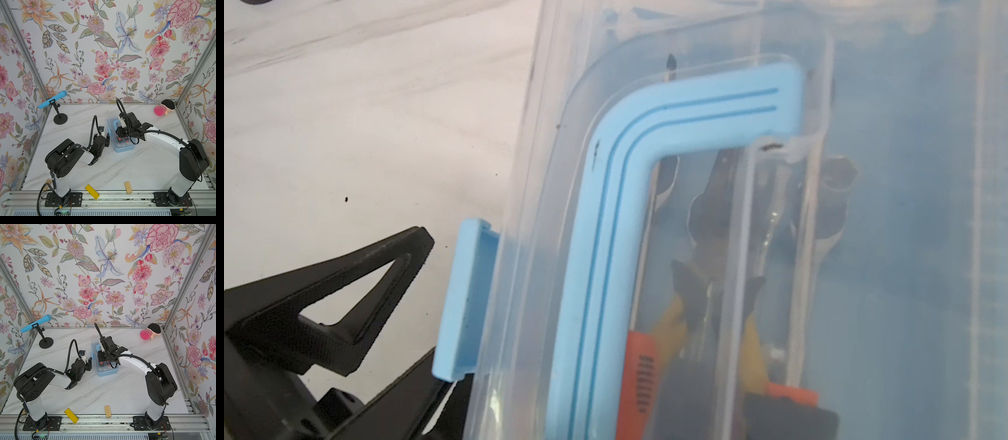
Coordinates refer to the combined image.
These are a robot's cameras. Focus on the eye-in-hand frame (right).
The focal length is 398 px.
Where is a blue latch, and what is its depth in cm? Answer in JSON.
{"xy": [464, 306], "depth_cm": 12.9}
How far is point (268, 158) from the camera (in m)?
0.33
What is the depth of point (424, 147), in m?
0.28
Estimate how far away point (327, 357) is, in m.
0.18
